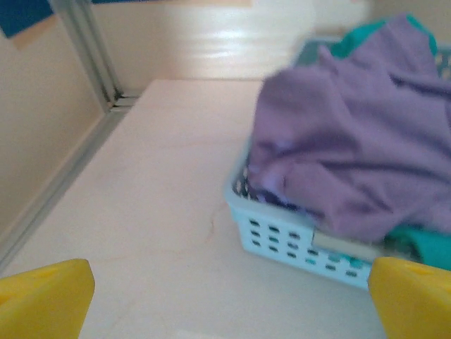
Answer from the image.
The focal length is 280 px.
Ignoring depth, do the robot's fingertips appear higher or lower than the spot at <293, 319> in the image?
Higher
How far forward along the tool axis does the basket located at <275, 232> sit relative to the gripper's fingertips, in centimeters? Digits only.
8.8
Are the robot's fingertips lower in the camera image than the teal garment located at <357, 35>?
Yes
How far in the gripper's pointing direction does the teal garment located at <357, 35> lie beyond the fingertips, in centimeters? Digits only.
29.7
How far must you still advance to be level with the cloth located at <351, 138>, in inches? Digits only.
3.5
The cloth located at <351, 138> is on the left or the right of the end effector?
right
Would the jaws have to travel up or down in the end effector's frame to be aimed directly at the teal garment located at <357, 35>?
up
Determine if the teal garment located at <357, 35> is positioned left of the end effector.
No
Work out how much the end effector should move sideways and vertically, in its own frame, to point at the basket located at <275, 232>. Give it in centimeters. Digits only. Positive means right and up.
(3.3, -5.3)
